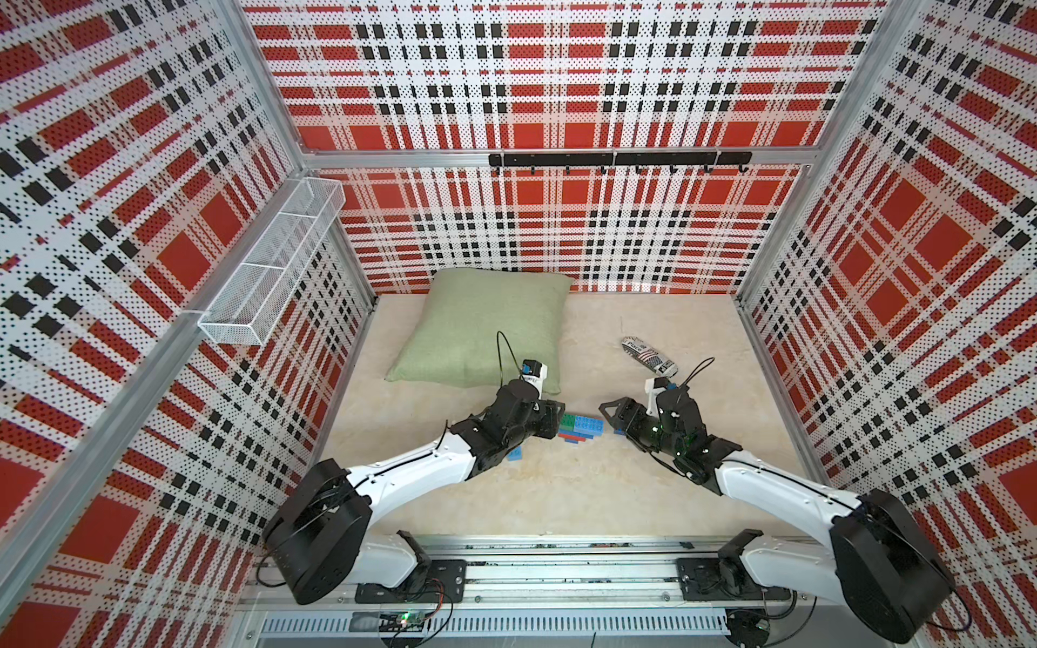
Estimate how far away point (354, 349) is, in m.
1.171
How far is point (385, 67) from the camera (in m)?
0.788
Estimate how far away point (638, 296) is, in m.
1.278
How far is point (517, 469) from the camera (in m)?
0.894
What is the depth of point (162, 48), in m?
0.601
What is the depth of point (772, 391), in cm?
103.1
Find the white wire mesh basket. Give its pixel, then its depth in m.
(247, 312), 0.696 m
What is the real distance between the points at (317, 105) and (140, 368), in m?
0.612
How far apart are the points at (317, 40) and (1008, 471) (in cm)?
134.8
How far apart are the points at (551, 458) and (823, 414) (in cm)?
65.4
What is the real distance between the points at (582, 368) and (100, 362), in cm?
86.9
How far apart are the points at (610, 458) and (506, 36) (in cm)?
89.5
